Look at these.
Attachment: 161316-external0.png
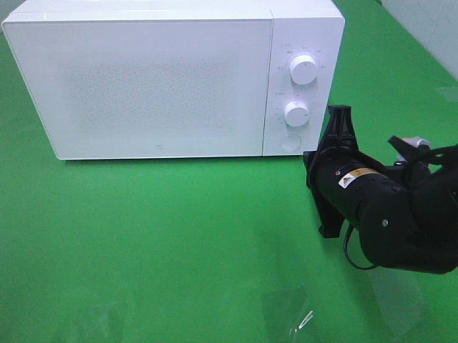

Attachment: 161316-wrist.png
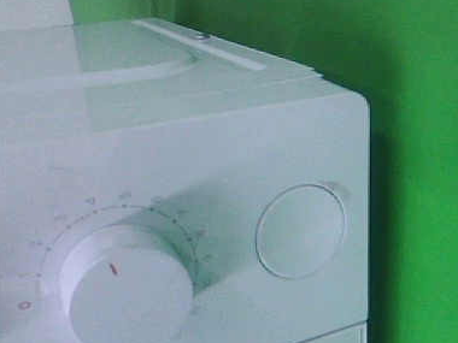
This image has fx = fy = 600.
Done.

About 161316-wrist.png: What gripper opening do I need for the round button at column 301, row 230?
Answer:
Approximately 36 mm.
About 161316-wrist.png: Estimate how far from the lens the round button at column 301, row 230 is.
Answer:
Approximately 212 mm.
